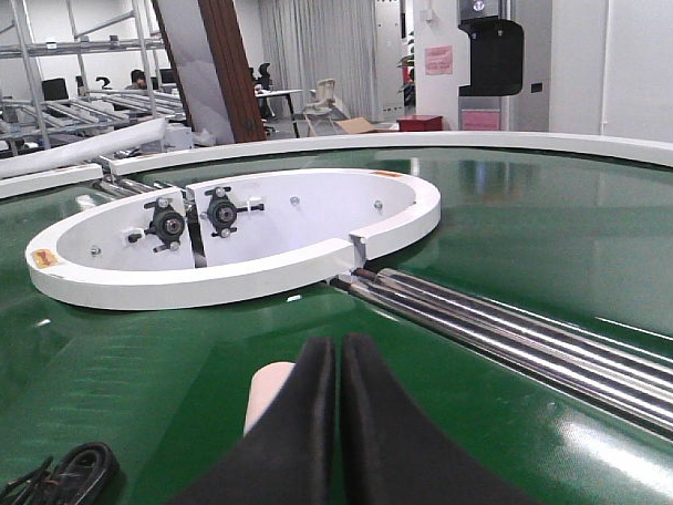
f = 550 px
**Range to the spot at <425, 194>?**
Looks like 87.4 cm.

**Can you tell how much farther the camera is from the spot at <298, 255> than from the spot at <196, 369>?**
It's 15.3 cm farther away.

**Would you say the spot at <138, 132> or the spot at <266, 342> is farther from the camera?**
The spot at <138, 132>, by depth.

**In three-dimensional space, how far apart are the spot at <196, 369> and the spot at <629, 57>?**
Looks like 341.3 cm.

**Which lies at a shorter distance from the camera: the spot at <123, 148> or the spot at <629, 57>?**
The spot at <123, 148> is in front.

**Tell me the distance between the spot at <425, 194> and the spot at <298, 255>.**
Looks like 30.6 cm.

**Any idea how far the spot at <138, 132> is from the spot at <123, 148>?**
Around 7.9 cm.

